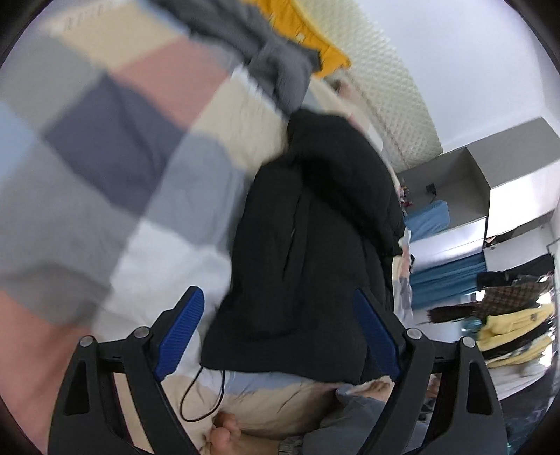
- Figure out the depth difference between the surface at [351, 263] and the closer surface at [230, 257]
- 11 cm
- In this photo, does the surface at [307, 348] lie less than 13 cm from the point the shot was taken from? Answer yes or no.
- No
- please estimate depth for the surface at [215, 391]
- 19 cm
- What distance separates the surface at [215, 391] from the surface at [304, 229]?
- 25 cm
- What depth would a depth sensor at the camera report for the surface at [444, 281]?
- 173 cm
